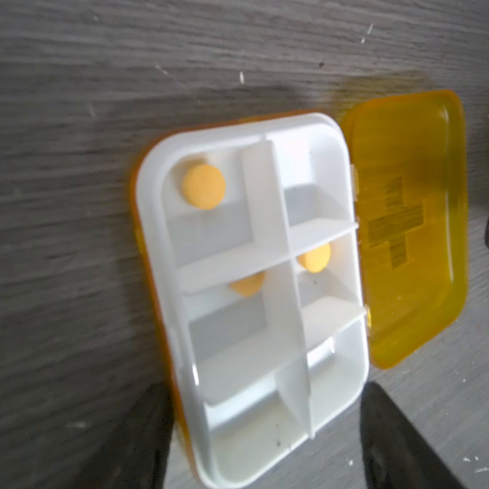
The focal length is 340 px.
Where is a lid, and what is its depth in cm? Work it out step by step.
Location: (407, 140)
Edge pixels: (398, 95), (429, 338)
Size in pixels = sqrt((429 - 398)**2 + (338 - 95)**2) = 245 px
Actual size ~ 10.4 cm
Depth = focal length * actual size / size in pixels = 340 * 10.4 / 245 = 14.4 cm
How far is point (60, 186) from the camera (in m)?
0.08
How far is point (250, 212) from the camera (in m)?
0.10
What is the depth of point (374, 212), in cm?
13.3
